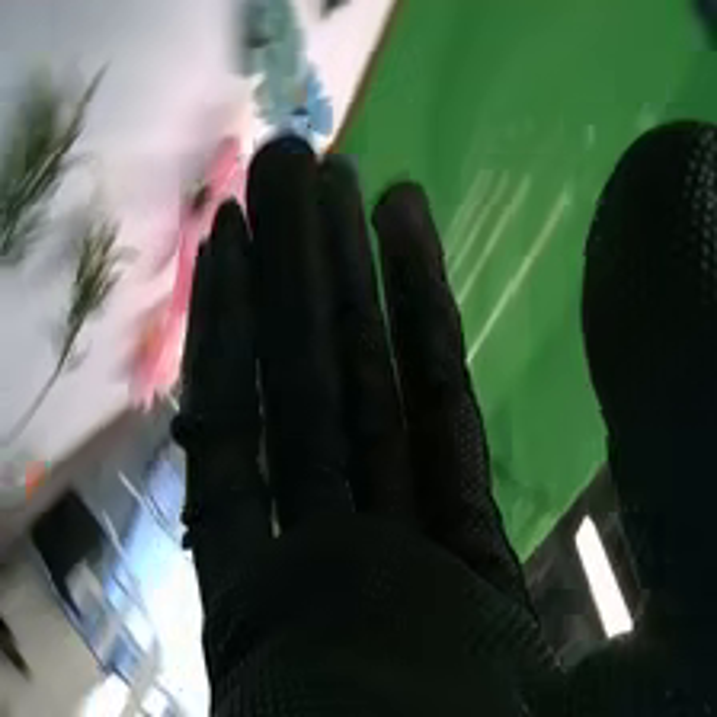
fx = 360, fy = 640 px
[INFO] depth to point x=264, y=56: 20.7 centimeters.
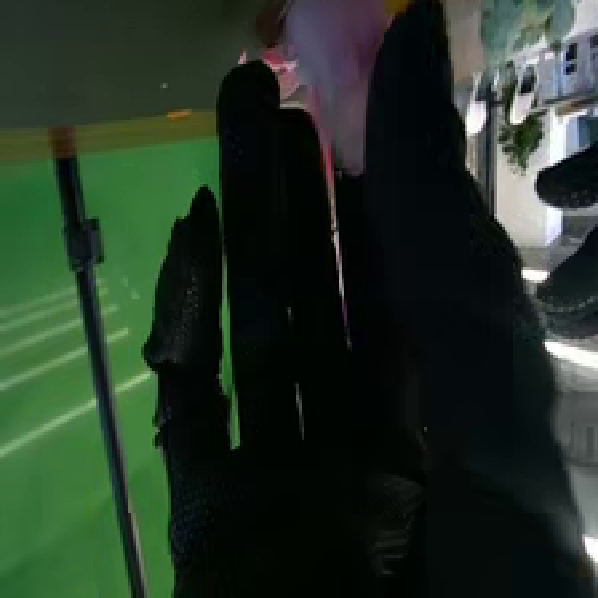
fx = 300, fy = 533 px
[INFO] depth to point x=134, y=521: 40.2 centimeters.
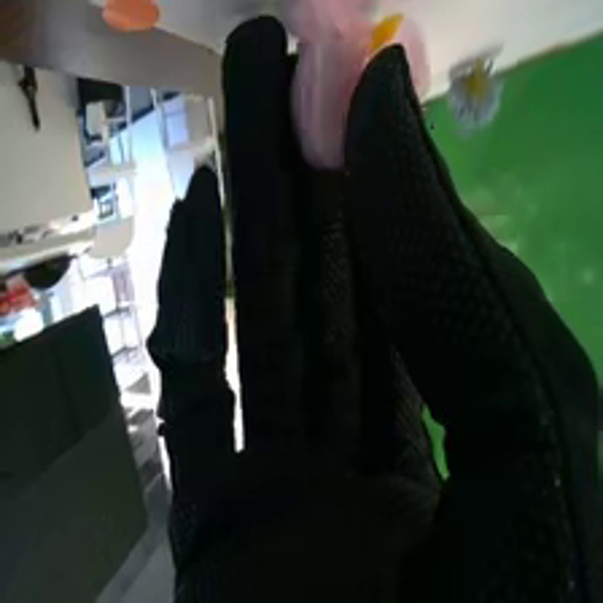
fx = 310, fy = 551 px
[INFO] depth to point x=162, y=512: 333.9 centimeters.
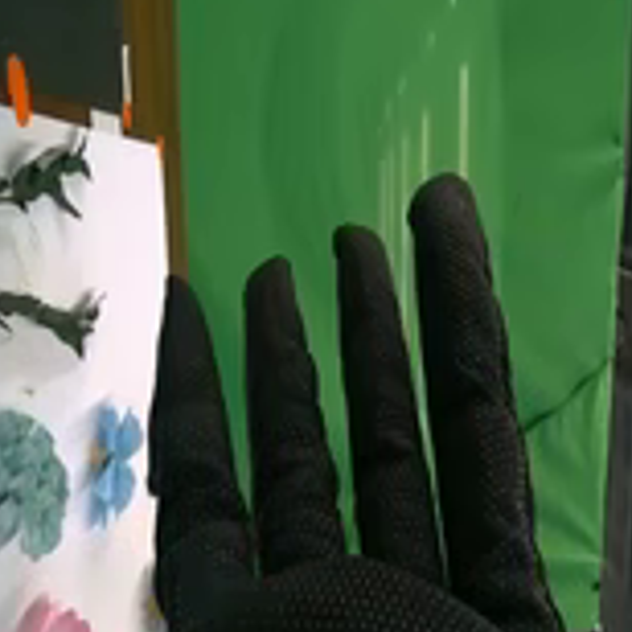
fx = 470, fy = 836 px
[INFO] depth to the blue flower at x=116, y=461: 31.7 centimeters.
